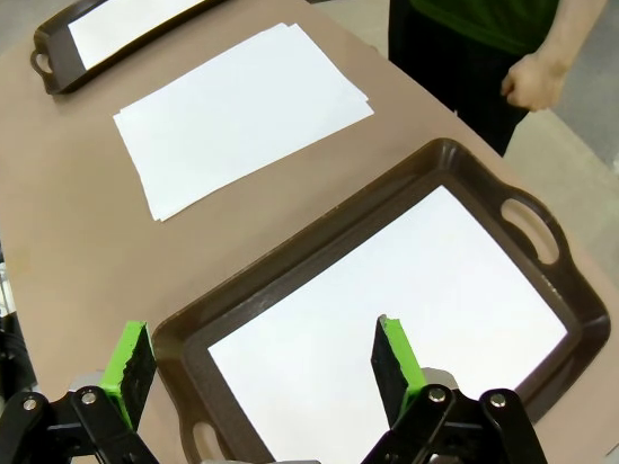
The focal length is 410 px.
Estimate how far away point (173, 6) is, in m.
0.674
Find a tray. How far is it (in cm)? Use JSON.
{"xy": [184, 337], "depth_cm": 38.3}
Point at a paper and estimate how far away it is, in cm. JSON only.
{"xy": [432, 271], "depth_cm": 36.6}
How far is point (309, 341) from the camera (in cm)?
36.3
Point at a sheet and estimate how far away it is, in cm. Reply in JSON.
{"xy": [272, 95], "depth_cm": 52.1}
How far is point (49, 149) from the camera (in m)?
0.578
